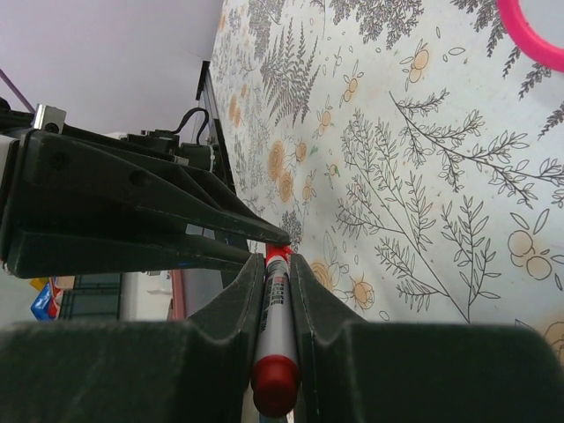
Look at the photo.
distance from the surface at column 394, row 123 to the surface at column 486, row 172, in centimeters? The estimated distance from the surface at column 486, row 172 to the surface at column 394, row 123 is 6.6 cm.
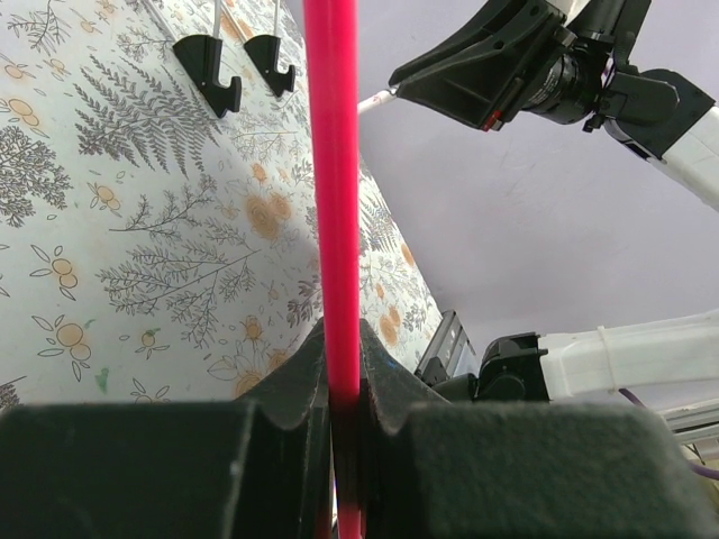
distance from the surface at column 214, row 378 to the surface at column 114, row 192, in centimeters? The estimated distance from the surface at column 114, row 192 to the surface at column 214, row 378 is 13.2 cm.
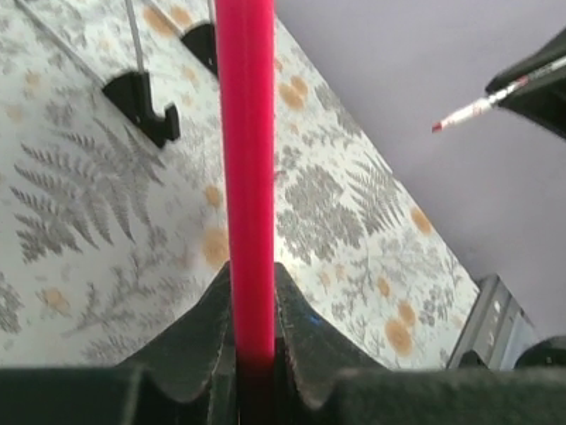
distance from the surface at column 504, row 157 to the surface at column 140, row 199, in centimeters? The estimated distance from the surface at column 140, row 199 to the surface at column 504, row 157 is 51.3 cm.
